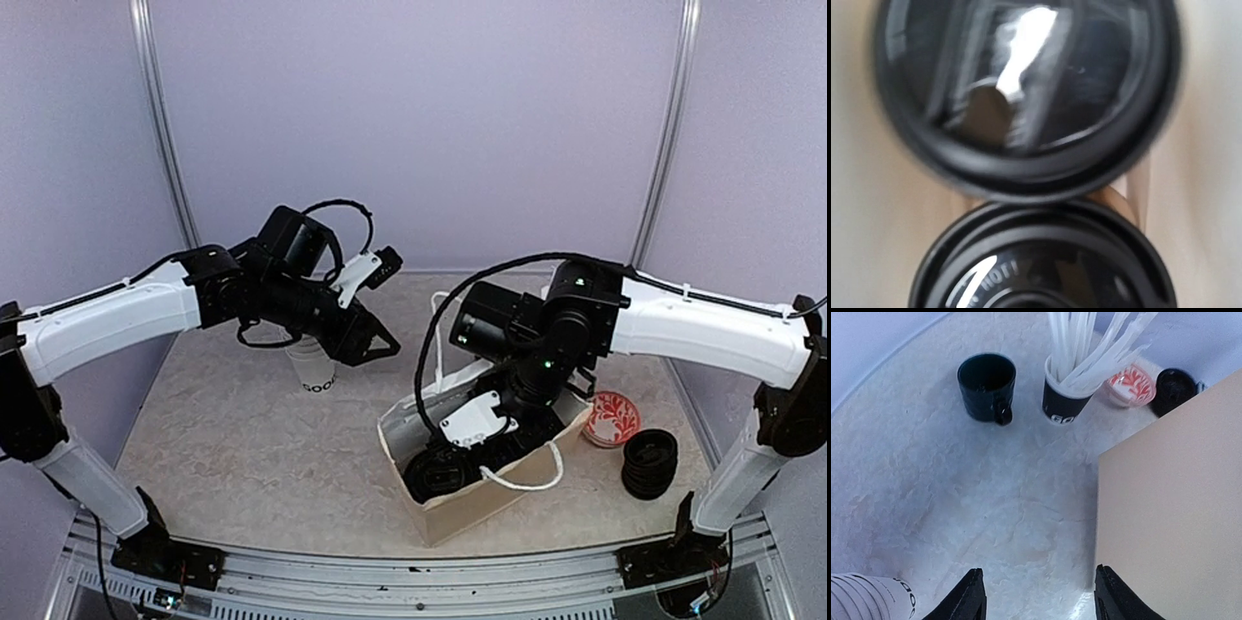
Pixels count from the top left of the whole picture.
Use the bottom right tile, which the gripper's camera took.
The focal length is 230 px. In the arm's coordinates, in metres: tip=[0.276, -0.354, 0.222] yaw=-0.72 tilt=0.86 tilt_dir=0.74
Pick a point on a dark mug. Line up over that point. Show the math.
Dark mug: at (986, 385)
Spot straight below the gripper: (1019, 563)
Gap right in the image ≈ -0.063 m
Gap up in the image ≈ 0.288 m
Image right, in the arm's axes = (cos(yaw), sin(yaw)) = (cos(-0.72), sin(-0.72)) = (0.752, -0.659)
Image up, in the arm's axes = (-sin(yaw), cos(yaw)) = (0.659, 0.752)
Move = gap right × image right + gap up × image up = -0.063 × (0.752, -0.659) + 0.288 × (0.659, 0.752) = (0.142, 0.258) m
New position = tip + move = (0.276, -0.354) + (0.142, 0.258) = (0.418, -0.096) m
Length of the move = √(0.142² + 0.258²) = 0.294 m
Lined up before moving (within 0.02 m)? 0.294 ≥ 0.02, so no
